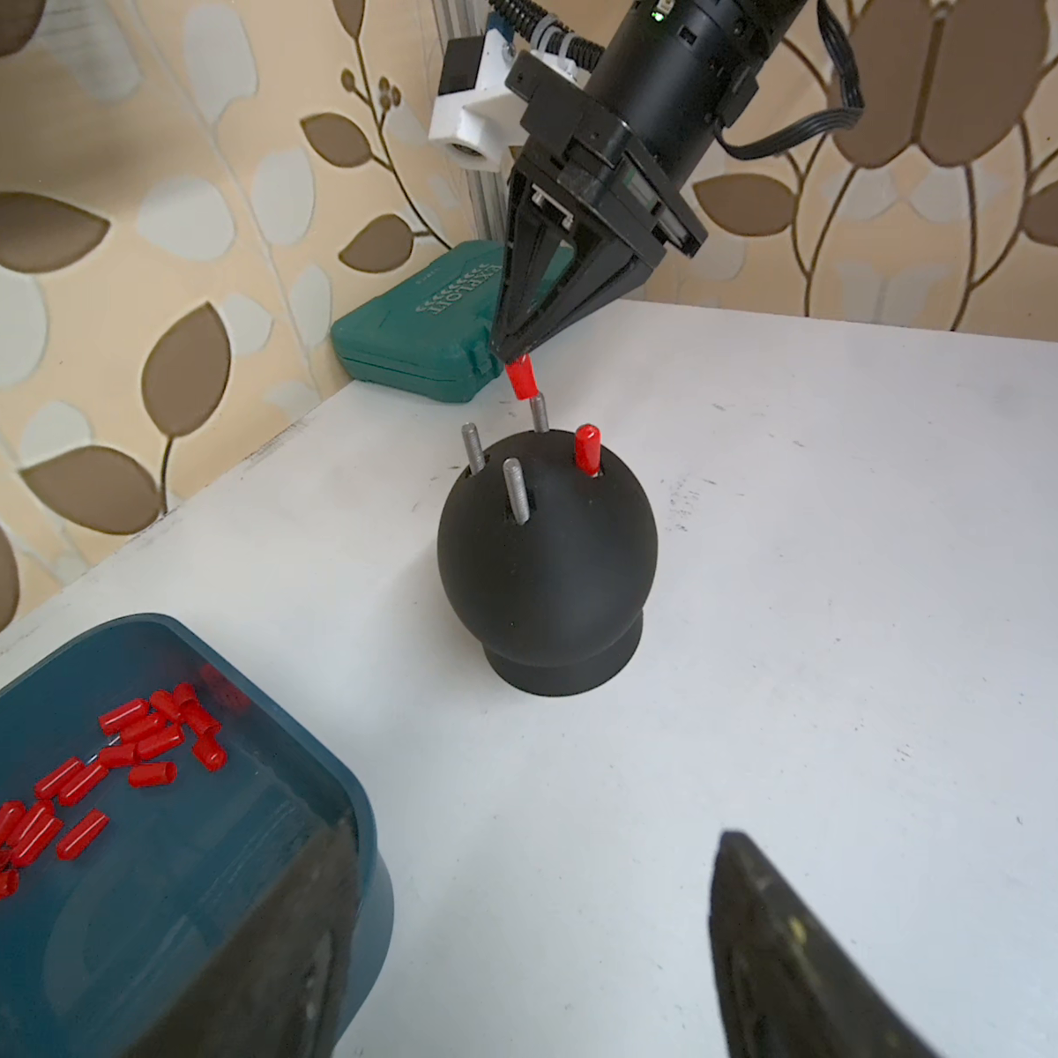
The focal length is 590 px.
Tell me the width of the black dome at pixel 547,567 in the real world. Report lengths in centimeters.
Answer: Just about 10.8 centimeters.
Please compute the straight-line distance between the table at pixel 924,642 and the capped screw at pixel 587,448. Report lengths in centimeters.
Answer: I get 20.5 centimeters.
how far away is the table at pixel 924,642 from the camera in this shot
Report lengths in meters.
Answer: The depth is 0.310 meters.
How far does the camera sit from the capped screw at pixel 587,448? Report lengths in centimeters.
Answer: Close to 27.4 centimeters.
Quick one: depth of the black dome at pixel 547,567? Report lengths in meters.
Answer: 0.264 meters or so.
